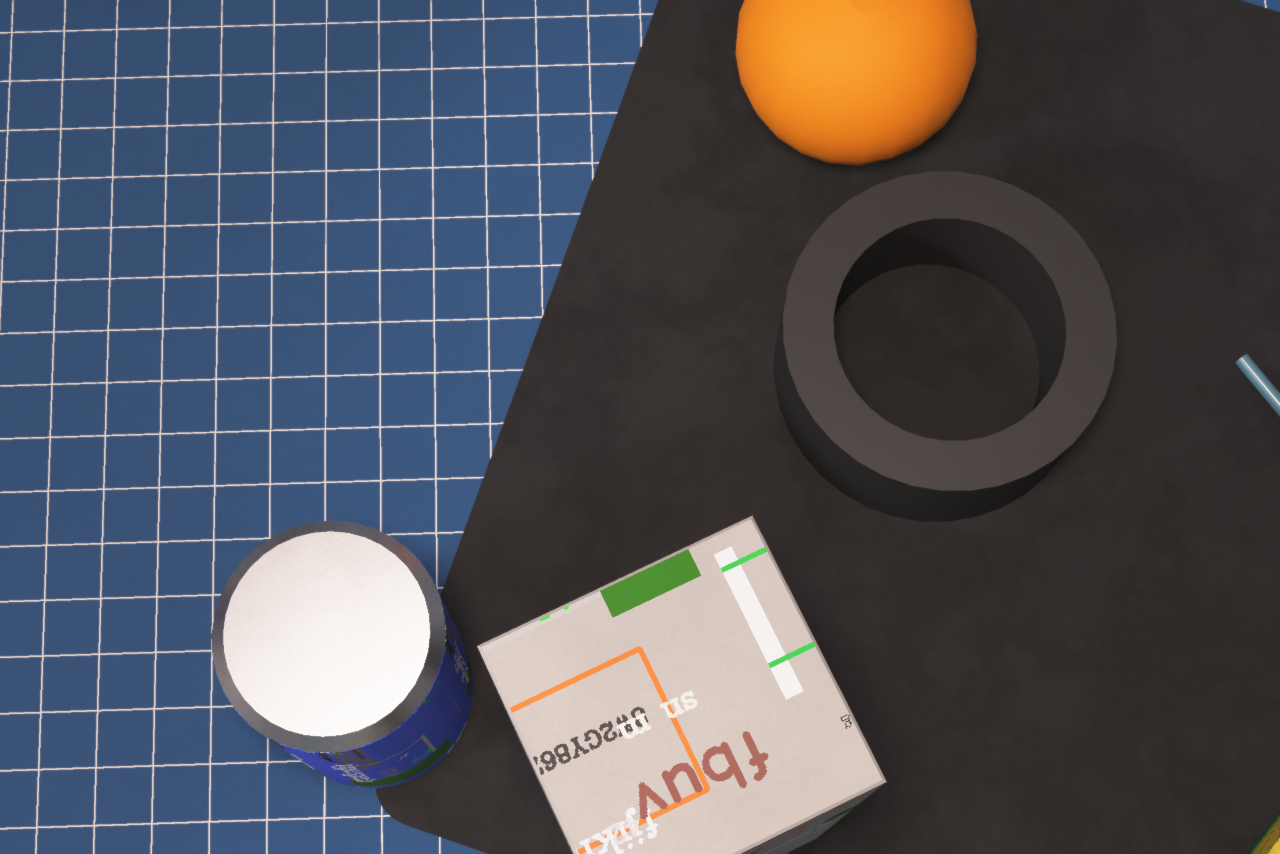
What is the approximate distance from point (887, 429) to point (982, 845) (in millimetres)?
142

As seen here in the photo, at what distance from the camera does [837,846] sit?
722mm

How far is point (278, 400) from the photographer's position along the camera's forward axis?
0.759m

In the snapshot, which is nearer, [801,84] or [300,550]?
[300,550]

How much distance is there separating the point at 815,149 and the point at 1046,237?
83mm

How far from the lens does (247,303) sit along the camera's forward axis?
2.520ft

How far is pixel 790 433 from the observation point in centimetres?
75.6

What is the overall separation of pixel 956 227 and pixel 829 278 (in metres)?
0.049

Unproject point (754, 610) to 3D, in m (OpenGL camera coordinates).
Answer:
(0.028, -0.044, -0.529)

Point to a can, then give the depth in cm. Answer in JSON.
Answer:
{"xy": [343, 654], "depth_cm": 61.4}

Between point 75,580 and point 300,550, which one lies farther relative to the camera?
point 75,580

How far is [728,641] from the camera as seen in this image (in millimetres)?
527

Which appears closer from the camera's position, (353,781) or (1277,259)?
(353,781)

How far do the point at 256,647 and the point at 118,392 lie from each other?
0.178 meters

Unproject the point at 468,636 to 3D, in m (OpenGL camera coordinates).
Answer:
(-0.058, -0.071, -0.739)

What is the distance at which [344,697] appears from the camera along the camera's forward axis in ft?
2.006

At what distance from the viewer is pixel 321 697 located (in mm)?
611

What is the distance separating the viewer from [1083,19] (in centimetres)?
79.5
